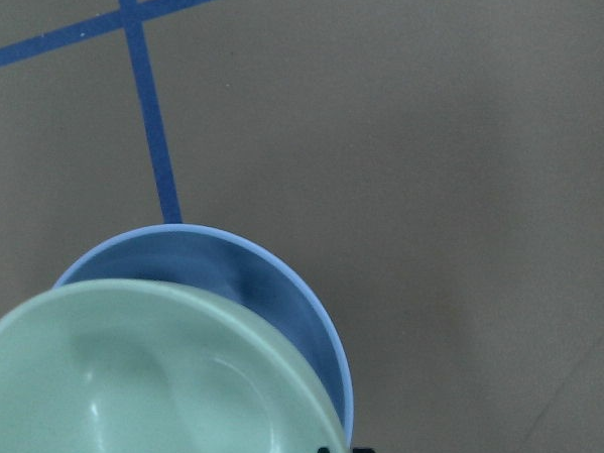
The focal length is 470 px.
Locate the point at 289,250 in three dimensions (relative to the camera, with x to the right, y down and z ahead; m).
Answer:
(-0.006, 0.012, 0.230)

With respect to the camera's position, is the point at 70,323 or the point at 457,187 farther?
the point at 457,187

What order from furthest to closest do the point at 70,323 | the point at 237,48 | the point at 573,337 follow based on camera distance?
the point at 237,48
the point at 573,337
the point at 70,323

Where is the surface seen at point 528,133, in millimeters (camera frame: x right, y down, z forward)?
(103, -42, 210)

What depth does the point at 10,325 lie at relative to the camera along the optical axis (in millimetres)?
171

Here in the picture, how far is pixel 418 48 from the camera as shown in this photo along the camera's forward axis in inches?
8.56

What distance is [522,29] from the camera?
21.0 centimetres

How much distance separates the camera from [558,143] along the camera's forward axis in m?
0.208

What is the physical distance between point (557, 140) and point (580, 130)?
1.1 cm

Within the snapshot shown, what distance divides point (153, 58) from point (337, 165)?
0.111m

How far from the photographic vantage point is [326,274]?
0.746ft

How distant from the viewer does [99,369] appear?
0.189 metres

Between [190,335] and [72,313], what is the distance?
4.4cm

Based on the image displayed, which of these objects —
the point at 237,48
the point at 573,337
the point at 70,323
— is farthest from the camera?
the point at 237,48

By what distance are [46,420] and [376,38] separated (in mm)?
217

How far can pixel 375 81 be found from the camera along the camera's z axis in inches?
8.70

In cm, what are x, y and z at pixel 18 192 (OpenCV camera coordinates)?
(-15.4, -1.9, 25.4)

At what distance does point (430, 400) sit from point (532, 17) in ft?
0.600

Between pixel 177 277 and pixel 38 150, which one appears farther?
pixel 38 150

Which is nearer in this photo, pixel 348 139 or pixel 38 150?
pixel 348 139

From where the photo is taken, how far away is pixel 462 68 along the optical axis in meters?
0.214

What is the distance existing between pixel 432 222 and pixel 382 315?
1.97 inches

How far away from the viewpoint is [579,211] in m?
0.208
